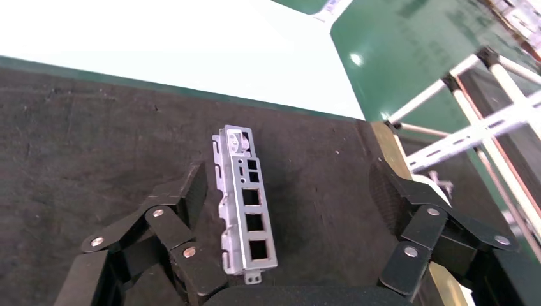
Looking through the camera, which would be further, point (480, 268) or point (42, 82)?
point (42, 82)

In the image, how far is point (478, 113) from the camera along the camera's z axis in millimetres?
750

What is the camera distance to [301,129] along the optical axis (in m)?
0.316

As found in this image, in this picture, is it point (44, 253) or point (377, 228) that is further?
point (377, 228)

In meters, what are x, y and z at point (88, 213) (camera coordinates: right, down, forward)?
(-0.124, 0.038, 0.186)

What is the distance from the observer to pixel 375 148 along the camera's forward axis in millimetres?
350

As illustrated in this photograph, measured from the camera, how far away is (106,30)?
286mm

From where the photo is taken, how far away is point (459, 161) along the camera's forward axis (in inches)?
49.09

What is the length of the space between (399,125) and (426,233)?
3.684ft

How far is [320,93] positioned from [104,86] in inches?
15.35

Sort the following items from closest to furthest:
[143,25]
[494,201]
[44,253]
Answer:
[44,253] < [143,25] < [494,201]

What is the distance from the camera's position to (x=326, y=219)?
0.902 ft

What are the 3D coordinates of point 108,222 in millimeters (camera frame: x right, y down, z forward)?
(-111, 45, 188)

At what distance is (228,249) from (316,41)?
1.820 feet

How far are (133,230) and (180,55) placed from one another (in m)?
0.301

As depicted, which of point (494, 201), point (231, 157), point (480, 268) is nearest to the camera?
point (480, 268)

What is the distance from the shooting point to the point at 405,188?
129 millimetres

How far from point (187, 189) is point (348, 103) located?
1.651 feet

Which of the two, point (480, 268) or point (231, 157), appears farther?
point (231, 157)

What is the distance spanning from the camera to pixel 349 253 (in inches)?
10.56

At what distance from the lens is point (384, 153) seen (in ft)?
1.155

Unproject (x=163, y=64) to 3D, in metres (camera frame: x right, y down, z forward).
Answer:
(-0.127, -0.109, 0.325)
